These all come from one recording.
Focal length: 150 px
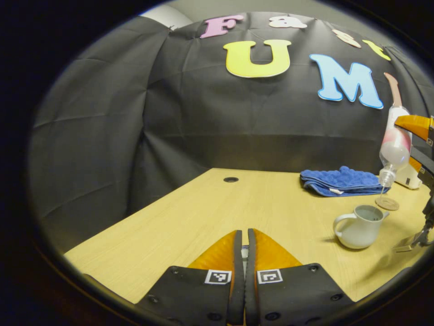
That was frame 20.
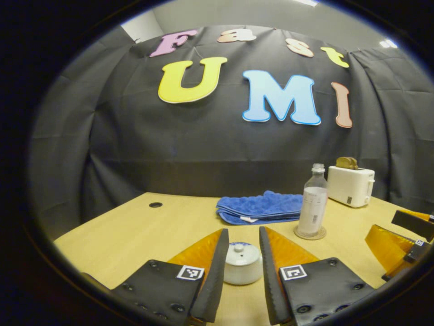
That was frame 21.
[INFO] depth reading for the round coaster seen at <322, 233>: 26.7 centimeters
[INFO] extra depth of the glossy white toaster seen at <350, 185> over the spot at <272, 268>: 30.9 centimeters
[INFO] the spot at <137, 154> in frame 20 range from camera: 75.2 centimeters
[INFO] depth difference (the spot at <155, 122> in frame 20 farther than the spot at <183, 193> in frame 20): 28.3 centimeters
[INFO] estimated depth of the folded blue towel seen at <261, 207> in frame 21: 46.2 centimeters
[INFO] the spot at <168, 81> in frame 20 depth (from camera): 66.6 centimeters
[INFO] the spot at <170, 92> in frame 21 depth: 62.5 centimeters
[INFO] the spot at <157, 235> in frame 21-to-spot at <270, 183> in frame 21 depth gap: 28.3 centimeters
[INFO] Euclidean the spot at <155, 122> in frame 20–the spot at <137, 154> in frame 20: 22.4 centimeters
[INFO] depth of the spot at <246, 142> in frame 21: 61.7 centimeters
